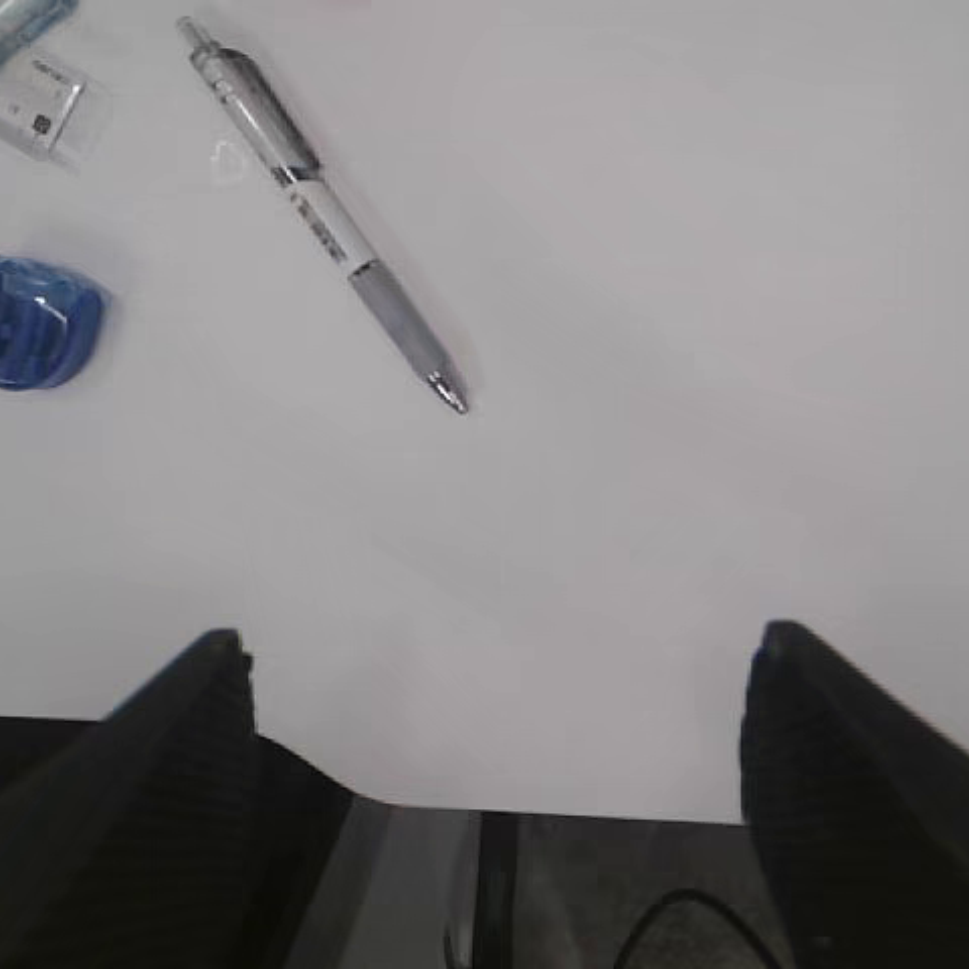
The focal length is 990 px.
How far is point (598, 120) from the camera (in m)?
0.313
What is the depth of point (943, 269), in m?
0.311
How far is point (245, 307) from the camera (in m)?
0.324
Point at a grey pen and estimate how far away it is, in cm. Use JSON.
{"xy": [229, 71], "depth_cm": 30.9}
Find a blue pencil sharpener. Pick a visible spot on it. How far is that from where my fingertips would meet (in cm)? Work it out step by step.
Where the fingertips would meet: at (495, 654), depth ≈ 12.1 cm
Blue pencil sharpener: at (31, 313), depth ≈ 31.0 cm
Ahead = object depth - fingertip depth = 31.0 - 12.1 = 18.9 cm
Right of the fingertips ≈ -14.6 cm
Down from the fingertips ≈ -6.7 cm
Straight-line distance = √(ahead² + right² + down²) = √(18.9² + (-14.6)² + (-6.7)²) = 24.8 cm
